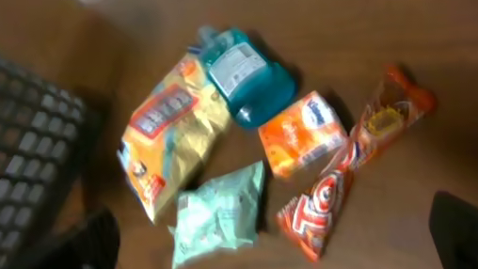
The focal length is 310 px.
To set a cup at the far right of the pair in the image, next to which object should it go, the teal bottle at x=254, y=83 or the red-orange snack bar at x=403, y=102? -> The red-orange snack bar
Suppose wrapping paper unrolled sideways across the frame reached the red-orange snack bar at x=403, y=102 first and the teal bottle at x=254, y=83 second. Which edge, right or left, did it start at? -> Right
